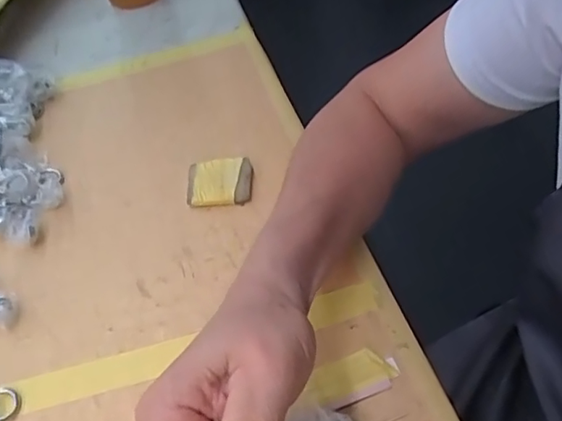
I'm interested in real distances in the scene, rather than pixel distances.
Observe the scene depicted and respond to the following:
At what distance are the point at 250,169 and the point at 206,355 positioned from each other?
0.242 meters

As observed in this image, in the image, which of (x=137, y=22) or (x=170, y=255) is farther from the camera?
(x=137, y=22)

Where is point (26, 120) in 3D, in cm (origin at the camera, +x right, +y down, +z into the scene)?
(-23.9, -8.5, 50.6)

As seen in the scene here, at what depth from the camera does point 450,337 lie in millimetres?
545

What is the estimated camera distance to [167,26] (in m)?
0.638

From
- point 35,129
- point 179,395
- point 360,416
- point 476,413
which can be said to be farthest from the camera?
point 35,129

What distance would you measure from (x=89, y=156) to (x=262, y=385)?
0.331 metres

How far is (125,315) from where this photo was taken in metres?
0.381

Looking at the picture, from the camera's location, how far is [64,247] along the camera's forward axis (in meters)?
0.424

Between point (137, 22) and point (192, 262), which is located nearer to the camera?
point (192, 262)

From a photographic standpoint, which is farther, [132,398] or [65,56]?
[65,56]

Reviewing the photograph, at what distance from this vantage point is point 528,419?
449mm

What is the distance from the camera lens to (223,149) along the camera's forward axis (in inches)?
18.71

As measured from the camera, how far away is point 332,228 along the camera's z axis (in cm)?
33.0

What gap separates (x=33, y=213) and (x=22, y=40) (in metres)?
0.294

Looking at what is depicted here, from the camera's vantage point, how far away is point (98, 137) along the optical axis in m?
0.487

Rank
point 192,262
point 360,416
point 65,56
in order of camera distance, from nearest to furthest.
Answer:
point 360,416, point 192,262, point 65,56

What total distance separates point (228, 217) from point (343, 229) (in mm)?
118

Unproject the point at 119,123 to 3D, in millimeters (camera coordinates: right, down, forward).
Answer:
(-148, -80, 494)

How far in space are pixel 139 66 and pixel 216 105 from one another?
12.1 cm

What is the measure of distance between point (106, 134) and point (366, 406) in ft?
1.073

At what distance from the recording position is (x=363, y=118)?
39.3 centimetres

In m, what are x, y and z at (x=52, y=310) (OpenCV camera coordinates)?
(-0.164, 0.072, 0.387)
